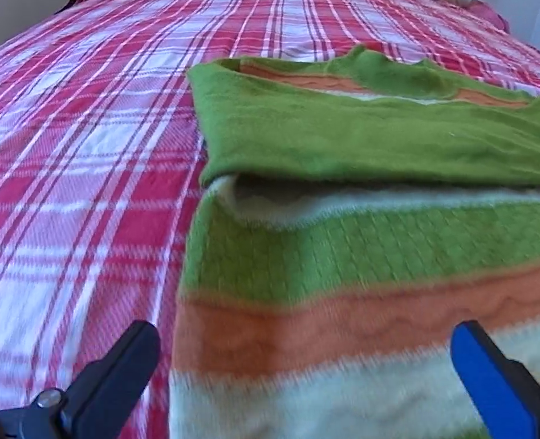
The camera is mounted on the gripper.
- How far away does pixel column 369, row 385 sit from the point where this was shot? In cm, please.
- 11.6 centimeters
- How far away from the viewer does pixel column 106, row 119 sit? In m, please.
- 0.274 meters
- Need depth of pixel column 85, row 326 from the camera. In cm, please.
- 14.0 centimeters
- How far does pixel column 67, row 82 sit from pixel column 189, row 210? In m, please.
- 0.295 meters
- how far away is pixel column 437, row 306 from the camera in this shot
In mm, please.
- 138 millimeters
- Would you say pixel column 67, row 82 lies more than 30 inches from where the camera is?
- no
